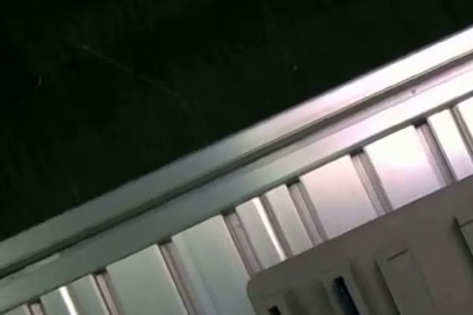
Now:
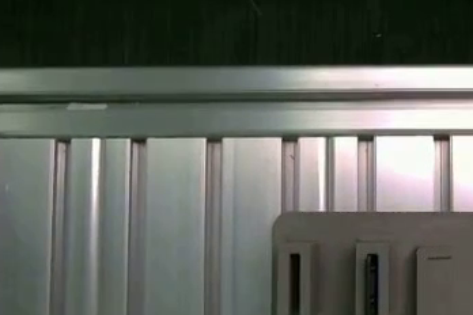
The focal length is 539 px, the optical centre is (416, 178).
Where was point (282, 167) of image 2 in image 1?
[233, 238]
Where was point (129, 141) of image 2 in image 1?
[92, 276]
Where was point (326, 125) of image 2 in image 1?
[254, 186]
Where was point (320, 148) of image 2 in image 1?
[258, 208]
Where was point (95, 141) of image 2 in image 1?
[62, 290]
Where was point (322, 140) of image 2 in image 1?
[257, 200]
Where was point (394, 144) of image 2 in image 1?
[319, 176]
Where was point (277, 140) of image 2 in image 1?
[219, 217]
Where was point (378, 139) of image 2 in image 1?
[303, 177]
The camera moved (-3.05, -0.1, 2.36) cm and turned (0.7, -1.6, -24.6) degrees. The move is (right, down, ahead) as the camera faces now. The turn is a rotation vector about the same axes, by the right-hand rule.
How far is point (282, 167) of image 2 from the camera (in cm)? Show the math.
Same point in image 1: (233, 238)
Lens distortion: small
Corrected for the turn = (233, 238) rotated by (-0.7, 1.6, 24.6) degrees = (239, 166)
Shift in x = 239 − 282 = -43 px
Pixels from centre = 239 − 416 = -177 px
Depth = (focal length × move right − pixels from centre × move ahead) ÷ shift = (539 × (-3.05) − (-177) × 2.36) ÷ (-43) = (-1643.95 − (-417.72)) ÷ (-43) = -1226.23 ÷ (-43) = 28.5 cm
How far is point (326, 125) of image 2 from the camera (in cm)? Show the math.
Same point in image 1: (254, 186)
Lens distortion: small
Corrected for the turn = (254, 186) rotated by (-0.7, 1.6, 24.6) degrees = (280, 128)
Shift in x = 280 − 326 = -46 px
Pixels from centre = 280 − 416 = -136 px
Depth = (focal length × move right − pixels from centre × move ahead) ÷ shift = (539 × (-3.05) − (-136) × 2.36) ÷ (-46) = (-1643.95 − (-320.96)) ÷ (-46) = -1322.99 ÷ (-46) = 28.8 cm
